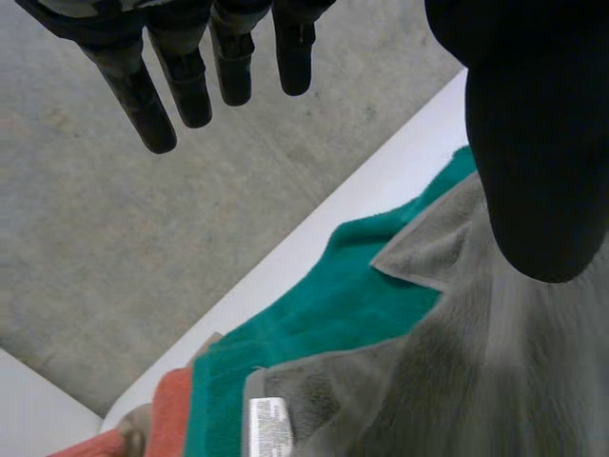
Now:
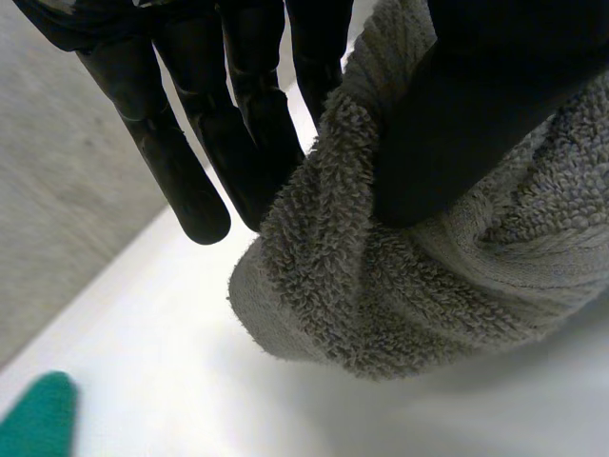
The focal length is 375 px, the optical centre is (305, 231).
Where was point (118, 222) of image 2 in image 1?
[324, 176]
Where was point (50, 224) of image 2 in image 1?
[281, 174]
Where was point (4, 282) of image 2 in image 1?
[252, 213]
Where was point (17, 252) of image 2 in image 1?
[261, 193]
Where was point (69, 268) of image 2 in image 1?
[290, 208]
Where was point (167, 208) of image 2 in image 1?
[360, 167]
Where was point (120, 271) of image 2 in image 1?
[329, 214]
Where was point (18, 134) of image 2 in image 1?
[267, 108]
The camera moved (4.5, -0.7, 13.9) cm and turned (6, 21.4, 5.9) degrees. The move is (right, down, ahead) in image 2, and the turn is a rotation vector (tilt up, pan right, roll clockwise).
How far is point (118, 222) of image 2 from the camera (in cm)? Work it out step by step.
In image 1: (324, 176)
Lens distortion: small
Without the rotation = (324, 176) rotated by (-6, -21.4, -5.9) degrees = (176, 220)
Shift in x = 176 - 118 = 58 px
Pixels from centre = 176 - 305 = -129 px
Depth = (focal length × move right - pixels from centre × move ahead) / shift = (375 × 4.5 - (-129) × 13.9) / 58 = (1687.5 - (-1793.1)) / 58 = 3480.6 / 58 = 60.0 cm
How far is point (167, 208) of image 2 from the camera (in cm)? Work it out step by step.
In image 1: (360, 167)
Lens distortion: small
Without the rotation = (360, 167) rotated by (-6, -21.4, -5.9) degrees = (213, 208)
Shift in x = 213 - 167 = 46 px
Pixels from centre = 213 - 305 = -92 px
Depth = (focal length × move right - pixels from centre × move ahead) / shift = (375 × 4.5 - (-92) × 13.9) / 46 = (1687.5 - (-1278.8)) / 46 = 2966.3 / 46 = 64.5 cm
